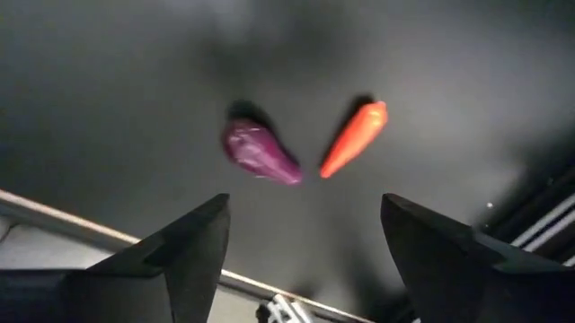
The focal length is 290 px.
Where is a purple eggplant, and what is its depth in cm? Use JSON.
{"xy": [252, 147], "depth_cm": 15.5}
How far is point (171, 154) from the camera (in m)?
0.186
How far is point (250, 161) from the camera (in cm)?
16.0
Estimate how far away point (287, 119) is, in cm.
17.5
